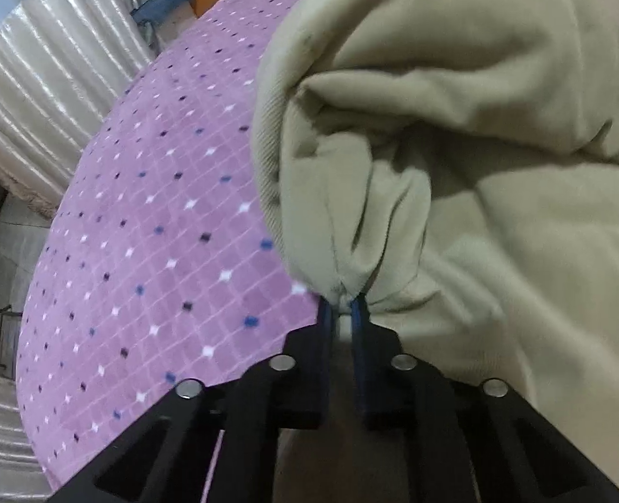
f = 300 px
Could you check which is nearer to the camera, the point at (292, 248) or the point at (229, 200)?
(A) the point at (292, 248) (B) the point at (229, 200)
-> (A) the point at (292, 248)
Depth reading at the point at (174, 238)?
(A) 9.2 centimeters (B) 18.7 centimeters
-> (B) 18.7 centimeters
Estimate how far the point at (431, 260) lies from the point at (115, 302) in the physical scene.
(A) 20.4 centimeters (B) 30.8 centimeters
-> (A) 20.4 centimeters
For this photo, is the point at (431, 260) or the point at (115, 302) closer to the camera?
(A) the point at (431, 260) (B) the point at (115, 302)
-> (A) the point at (431, 260)
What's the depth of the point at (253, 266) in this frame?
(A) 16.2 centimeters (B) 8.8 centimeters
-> (A) 16.2 centimeters
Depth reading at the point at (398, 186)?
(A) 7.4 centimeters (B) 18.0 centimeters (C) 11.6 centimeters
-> (C) 11.6 centimeters
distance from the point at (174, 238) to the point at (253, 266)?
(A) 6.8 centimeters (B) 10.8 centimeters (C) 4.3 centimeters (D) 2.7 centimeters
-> (A) 6.8 centimeters
